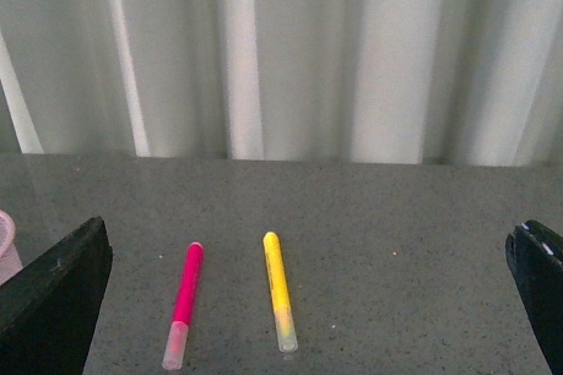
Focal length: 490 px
Does the pink pen sit on the left-hand side of the gripper in this picture? True or false?
Answer: True
Quick check: fingertips to the pink pen, along the approach axis, how far?
Answer: Approx. 8.4 inches
